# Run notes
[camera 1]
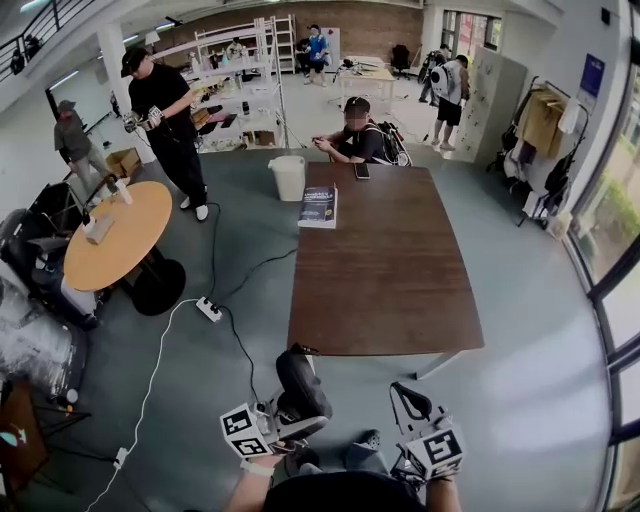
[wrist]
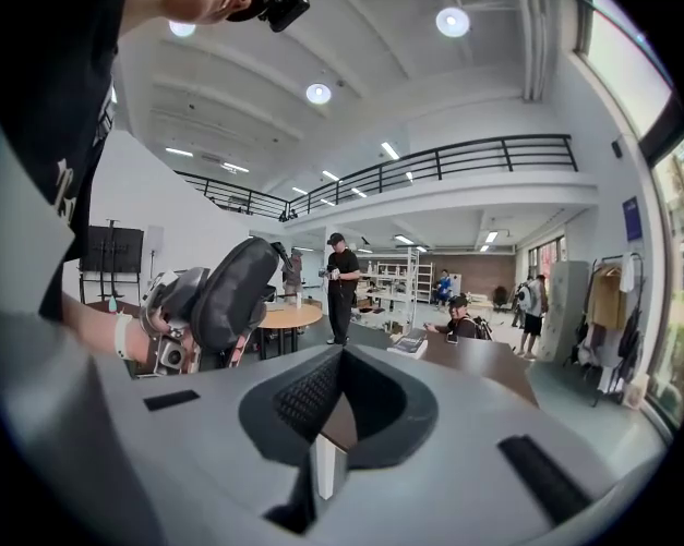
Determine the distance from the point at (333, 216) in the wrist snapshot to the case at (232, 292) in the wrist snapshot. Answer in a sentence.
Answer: The point at (333, 216) in the wrist snapshot and the case at (232, 292) in the wrist snapshot sit about 13.6 ft from each other.
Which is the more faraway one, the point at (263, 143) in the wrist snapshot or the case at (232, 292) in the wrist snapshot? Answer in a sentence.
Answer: Of the two, the point at (263, 143) in the wrist snapshot and the case at (232, 292) in the wrist snapshot, the farther is the point at (263, 143) in the wrist snapshot.
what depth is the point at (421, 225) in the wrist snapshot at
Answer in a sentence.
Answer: The point at (421, 225) in the wrist snapshot is at a depth of 13.7 ft.
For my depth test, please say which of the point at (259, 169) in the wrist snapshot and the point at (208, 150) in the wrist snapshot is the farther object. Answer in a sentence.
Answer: In terms of distance to the camera, between the point at (259, 169) in the wrist snapshot and the point at (208, 150) in the wrist snapshot the larger belongs to the point at (259, 169) in the wrist snapshot.
